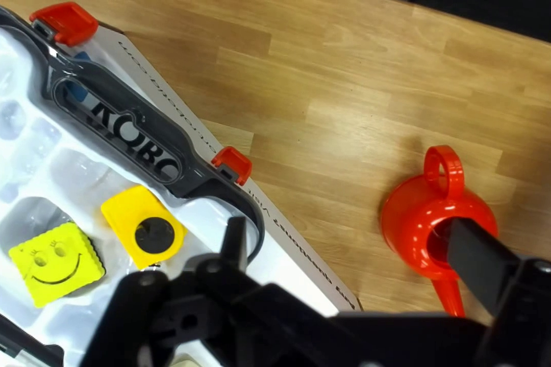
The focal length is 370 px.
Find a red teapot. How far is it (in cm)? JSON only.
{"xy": [409, 225], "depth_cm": 38.0}
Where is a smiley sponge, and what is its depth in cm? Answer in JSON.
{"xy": [57, 264], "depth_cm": 28.5}
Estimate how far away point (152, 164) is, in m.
0.283
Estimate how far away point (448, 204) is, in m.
0.365
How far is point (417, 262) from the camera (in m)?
0.387
